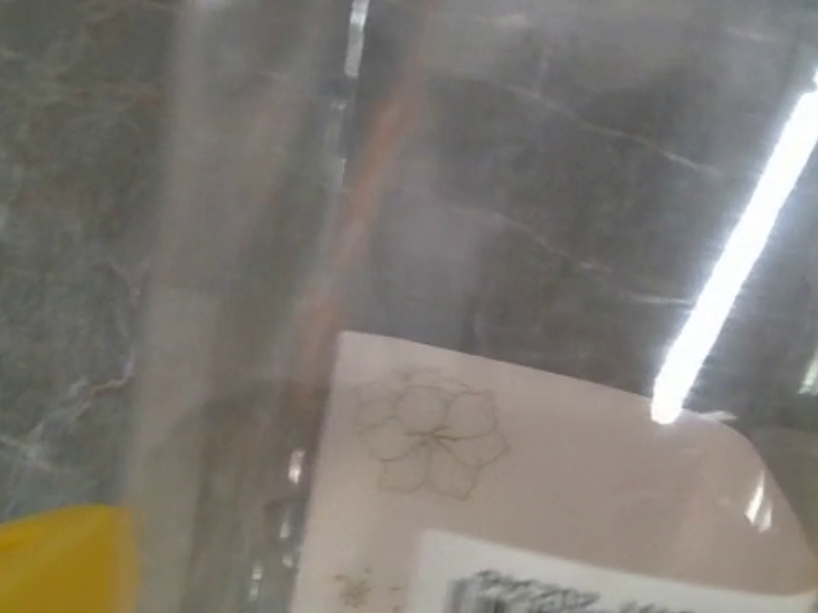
[request] wrist cam: the white-labelled bottle near (514,286) above or below the jaws' center line, how far
[reply] up 21 mm
[request] How far left/right must the TCP travel to sit in line with the white-labelled bottle near (514,286)?
[reply] right 3 mm
[request] Checking: how far is the white-labelled bottle near (514,286) from my camera right now?
[reply] 111 mm
